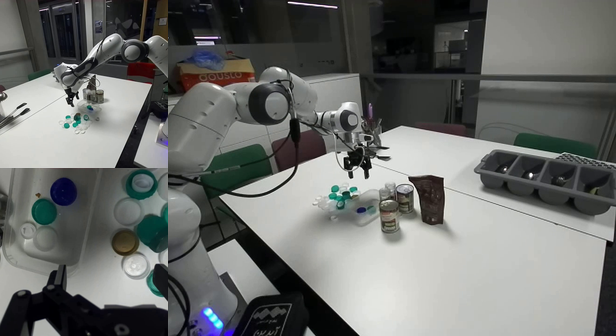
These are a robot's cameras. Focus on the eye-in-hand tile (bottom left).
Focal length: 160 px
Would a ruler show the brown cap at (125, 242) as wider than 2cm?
yes

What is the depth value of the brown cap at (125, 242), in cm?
24.3cm, roughly.

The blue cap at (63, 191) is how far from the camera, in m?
Looks like 0.244m.

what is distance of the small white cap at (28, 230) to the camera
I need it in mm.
The depth is 264mm.

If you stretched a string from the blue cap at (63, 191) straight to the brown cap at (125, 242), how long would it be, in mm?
Best guess: 123mm.

